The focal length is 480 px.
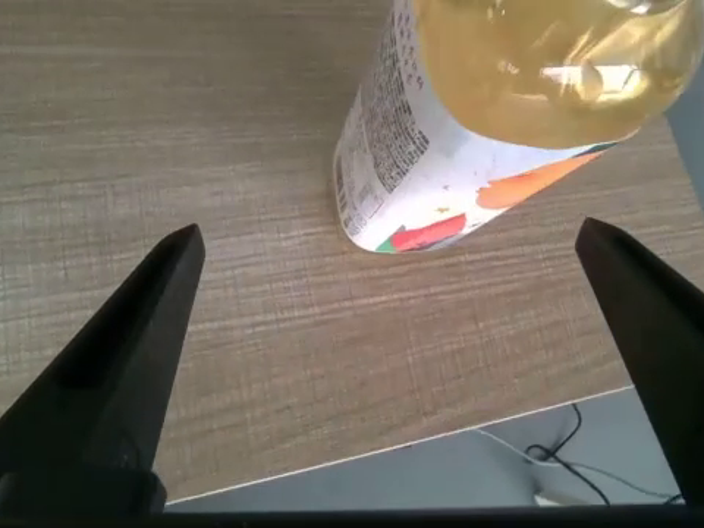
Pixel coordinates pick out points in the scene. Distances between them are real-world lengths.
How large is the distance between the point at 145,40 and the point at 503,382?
24.4 centimetres

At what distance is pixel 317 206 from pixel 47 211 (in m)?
0.12

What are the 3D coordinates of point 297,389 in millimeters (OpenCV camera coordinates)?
(-24, 54, 204)

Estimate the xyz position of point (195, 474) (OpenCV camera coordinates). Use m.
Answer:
(-0.062, 0.084, 0.188)

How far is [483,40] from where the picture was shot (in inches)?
3.58

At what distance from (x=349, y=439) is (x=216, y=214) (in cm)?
11.6

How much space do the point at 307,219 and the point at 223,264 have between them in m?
0.04

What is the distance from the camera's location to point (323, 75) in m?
0.25

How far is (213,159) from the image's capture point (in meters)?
0.23

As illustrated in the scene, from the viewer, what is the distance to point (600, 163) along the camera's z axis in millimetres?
272

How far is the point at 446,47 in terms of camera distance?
96 mm

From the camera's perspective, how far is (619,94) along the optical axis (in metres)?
0.09

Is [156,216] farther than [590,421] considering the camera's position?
No

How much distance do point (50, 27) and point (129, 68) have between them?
0.143ft

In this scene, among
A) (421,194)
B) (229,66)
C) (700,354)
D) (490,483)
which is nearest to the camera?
(700,354)

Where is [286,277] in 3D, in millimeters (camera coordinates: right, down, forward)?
(-30, 6, 217)

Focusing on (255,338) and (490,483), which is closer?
(255,338)

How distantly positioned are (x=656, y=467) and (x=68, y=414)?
125.5cm

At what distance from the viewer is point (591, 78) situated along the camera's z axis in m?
0.09

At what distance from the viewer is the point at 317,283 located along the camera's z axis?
0.22m

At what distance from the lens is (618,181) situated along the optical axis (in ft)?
0.89

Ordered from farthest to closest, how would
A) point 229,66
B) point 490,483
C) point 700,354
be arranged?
point 490,483 > point 229,66 > point 700,354

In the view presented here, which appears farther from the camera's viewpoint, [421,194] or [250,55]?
[250,55]
